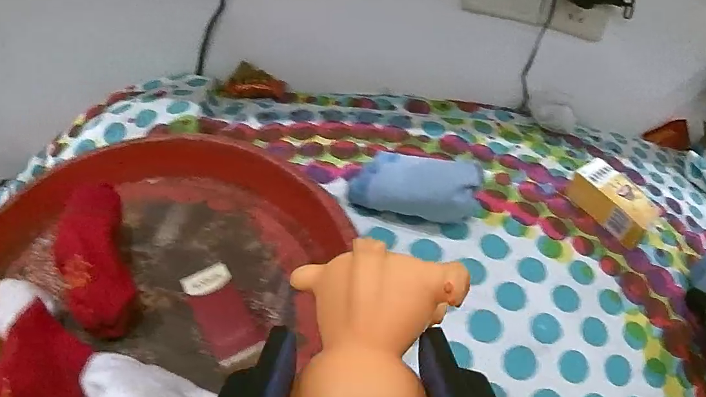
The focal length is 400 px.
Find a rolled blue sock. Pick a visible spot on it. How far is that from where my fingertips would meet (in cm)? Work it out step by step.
Where the fingertips would meet: at (354, 333), depth ≈ 13.1 cm
Rolled blue sock: at (414, 188), depth ≈ 27.8 cm
Forward = object depth - fingertip depth = 27.8 - 13.1 = 14.7 cm
Right of the fingertips ≈ 4.2 cm
Down from the fingertips ≈ -6.4 cm
Straight-line distance = √(forward² + right² + down²) = √(14.7² + 4.2² + (-6.4)²) = 16.6 cm
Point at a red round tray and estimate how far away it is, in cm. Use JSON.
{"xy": [298, 179], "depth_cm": 26.9}
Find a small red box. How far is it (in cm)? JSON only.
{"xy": [224, 314], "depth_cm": 20.4}
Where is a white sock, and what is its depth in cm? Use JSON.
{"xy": [137, 392], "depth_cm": 14.5}
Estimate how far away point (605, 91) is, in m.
0.403
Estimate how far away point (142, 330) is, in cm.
22.1
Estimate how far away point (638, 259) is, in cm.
28.7
